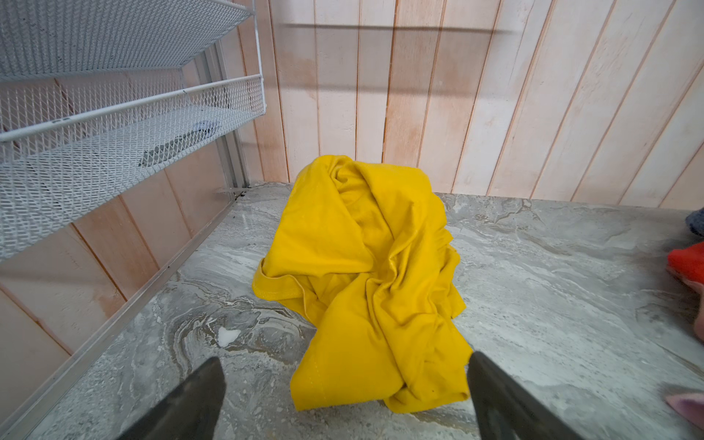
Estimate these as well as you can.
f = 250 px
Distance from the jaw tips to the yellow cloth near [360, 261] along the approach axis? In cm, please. The gripper's remaining advance to be level with the yellow cloth is 14.0 centimetres.
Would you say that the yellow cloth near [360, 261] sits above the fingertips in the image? Yes.
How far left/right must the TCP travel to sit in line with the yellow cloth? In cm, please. Laterally, the yellow cloth lies away from the gripper tips by 1.7 centimetres right.
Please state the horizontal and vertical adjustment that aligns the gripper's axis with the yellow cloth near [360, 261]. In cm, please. The alignment correction needed for the yellow cloth near [360, 261] in the gripper's frame is 1.7 centimetres right and 5.1 centimetres down.
